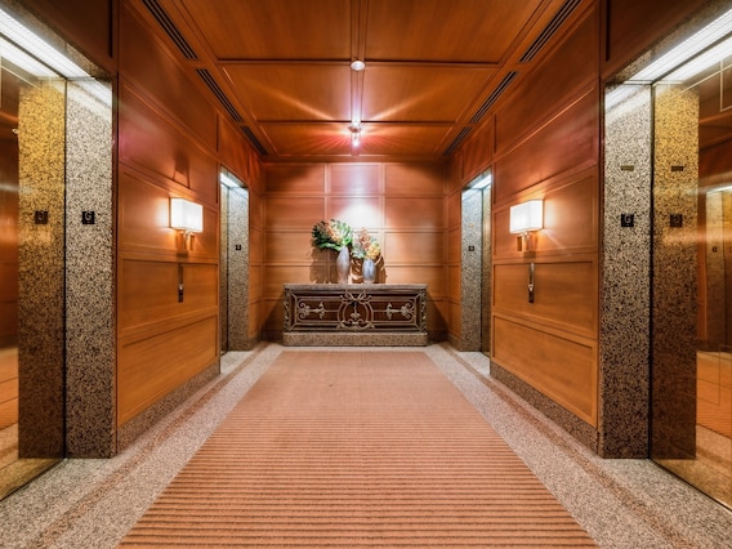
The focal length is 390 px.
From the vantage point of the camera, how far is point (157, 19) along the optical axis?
9.12ft

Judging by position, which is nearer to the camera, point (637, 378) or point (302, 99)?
point (637, 378)

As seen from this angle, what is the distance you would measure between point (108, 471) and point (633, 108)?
401 cm

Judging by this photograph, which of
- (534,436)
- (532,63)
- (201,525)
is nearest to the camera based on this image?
(201,525)

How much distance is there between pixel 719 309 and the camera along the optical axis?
2347 millimetres

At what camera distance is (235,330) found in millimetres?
5698

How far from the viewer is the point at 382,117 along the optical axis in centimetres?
471

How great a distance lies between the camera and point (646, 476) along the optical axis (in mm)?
2373

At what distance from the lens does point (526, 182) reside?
3.70 metres

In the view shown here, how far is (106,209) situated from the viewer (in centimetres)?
243

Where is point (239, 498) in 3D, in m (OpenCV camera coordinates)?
(-0.68, 1.19, 2.05)

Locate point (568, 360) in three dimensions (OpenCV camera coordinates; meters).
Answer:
(1.53, 0.65, 3.01)

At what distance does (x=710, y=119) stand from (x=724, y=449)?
189 centimetres

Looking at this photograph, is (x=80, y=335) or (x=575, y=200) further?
(x=575, y=200)

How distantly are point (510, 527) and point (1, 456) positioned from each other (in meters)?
2.79

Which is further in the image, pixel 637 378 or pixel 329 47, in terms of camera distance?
pixel 329 47

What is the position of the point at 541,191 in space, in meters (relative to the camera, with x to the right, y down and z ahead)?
(1.51, -0.72, 3.43)

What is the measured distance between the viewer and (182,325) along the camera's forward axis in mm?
3454

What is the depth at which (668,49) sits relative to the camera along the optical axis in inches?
87.8

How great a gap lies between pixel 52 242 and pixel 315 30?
238 centimetres

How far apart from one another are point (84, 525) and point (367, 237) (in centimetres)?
520

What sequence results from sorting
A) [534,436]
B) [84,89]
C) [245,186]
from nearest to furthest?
[84,89], [534,436], [245,186]

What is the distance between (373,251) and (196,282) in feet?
10.6
